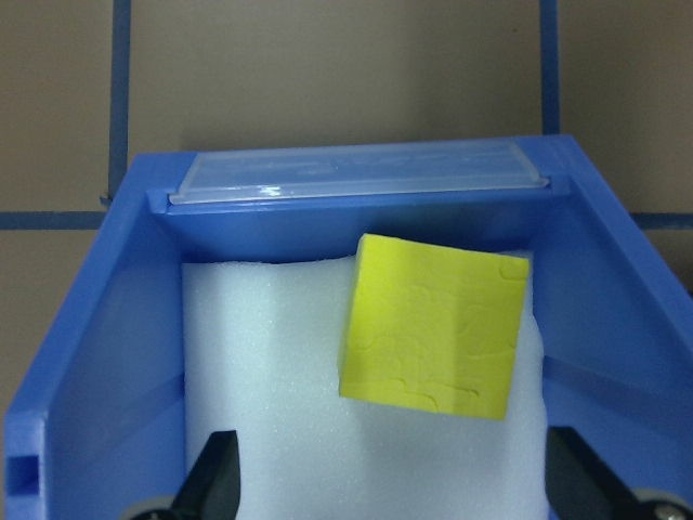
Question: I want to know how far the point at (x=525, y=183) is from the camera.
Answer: Roughly 21.3 cm.

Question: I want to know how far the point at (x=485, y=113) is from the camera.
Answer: Roughly 27.7 cm.

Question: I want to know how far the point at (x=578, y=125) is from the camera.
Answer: Roughly 27.8 cm.

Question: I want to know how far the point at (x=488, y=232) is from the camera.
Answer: Roughly 23.7 cm.

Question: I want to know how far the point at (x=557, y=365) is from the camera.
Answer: Roughly 23.5 cm.

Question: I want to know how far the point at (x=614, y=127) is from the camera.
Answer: Roughly 27.8 cm.

